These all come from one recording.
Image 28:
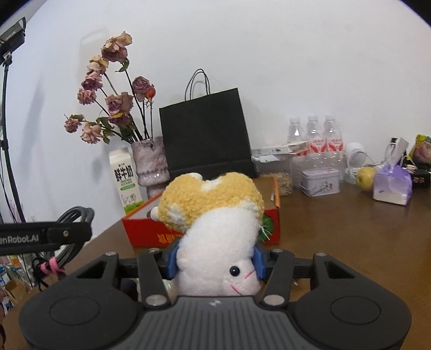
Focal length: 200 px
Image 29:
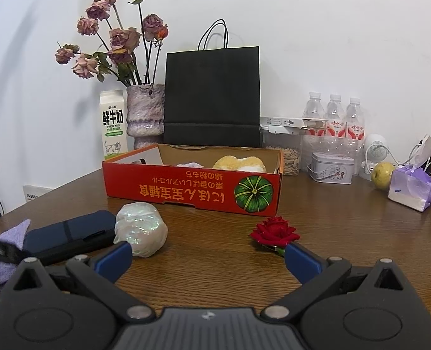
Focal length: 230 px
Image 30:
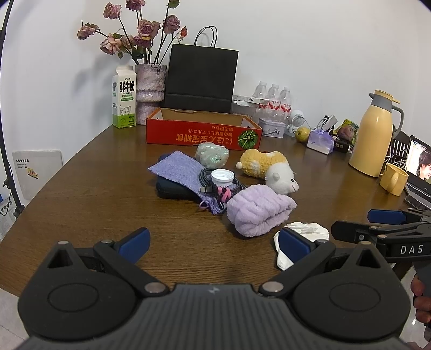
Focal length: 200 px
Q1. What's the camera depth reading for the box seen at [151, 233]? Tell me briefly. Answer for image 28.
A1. Estimated at 393 mm.

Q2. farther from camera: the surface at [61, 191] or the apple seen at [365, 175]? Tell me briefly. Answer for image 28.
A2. The surface at [61, 191], I'd say.

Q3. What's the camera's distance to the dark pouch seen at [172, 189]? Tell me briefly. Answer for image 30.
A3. About 305 mm from the camera.

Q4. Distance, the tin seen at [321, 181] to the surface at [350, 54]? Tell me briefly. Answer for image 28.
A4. approx 501 mm

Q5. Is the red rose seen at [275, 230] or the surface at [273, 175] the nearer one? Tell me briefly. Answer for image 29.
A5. Looks like the red rose seen at [275, 230].

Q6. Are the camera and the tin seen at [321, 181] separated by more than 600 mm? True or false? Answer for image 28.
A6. false

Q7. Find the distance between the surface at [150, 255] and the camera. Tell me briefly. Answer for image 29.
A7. Roughly 252 mm from the viewpoint.

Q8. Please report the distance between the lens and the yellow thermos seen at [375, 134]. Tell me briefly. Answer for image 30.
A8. Around 523 mm.

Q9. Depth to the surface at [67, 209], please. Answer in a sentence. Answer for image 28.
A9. The camera is 925 mm from the surface at [67, 209].

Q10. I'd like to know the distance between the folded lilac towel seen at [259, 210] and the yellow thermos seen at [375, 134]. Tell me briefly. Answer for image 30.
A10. About 610 mm apart.

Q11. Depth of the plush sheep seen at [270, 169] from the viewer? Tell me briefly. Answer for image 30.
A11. Depth: 371 mm.

